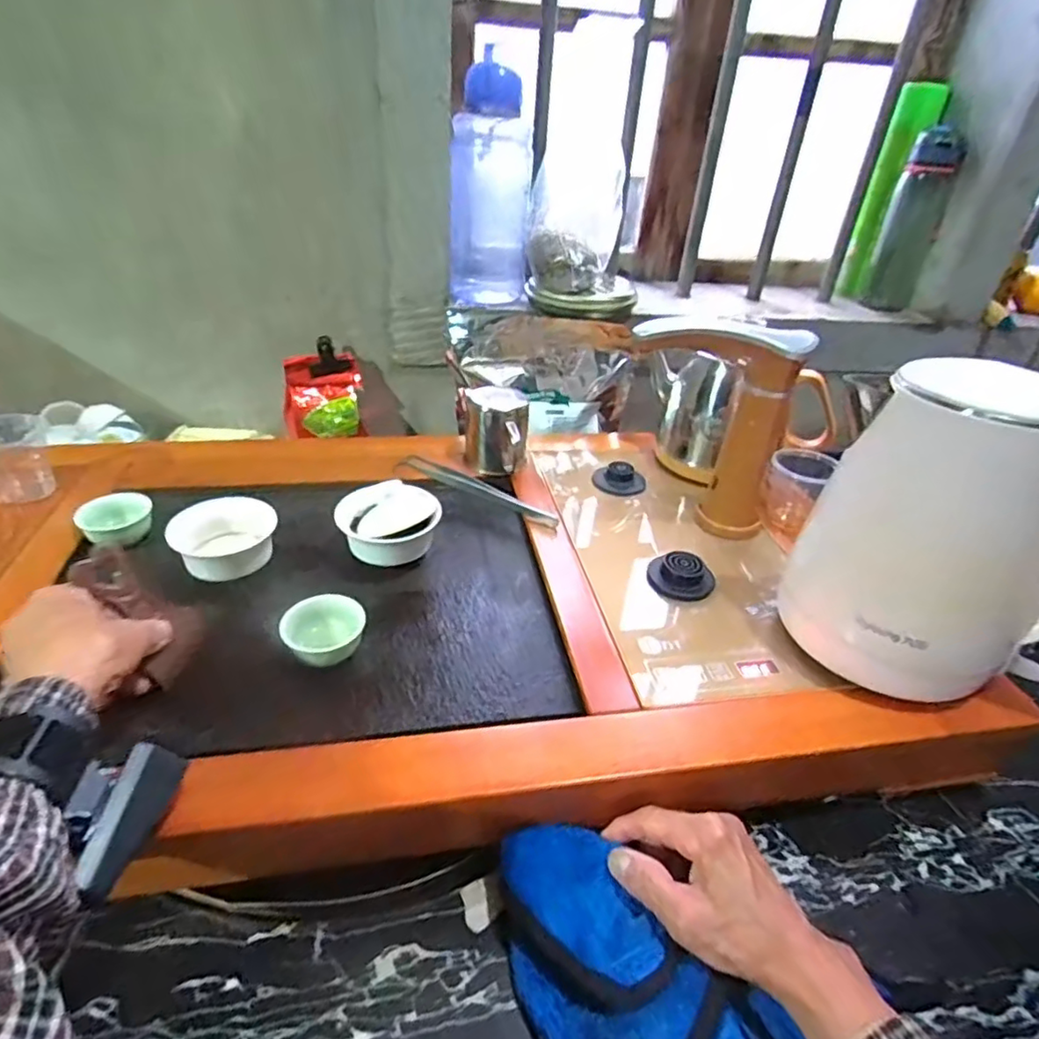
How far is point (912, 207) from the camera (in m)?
0.91
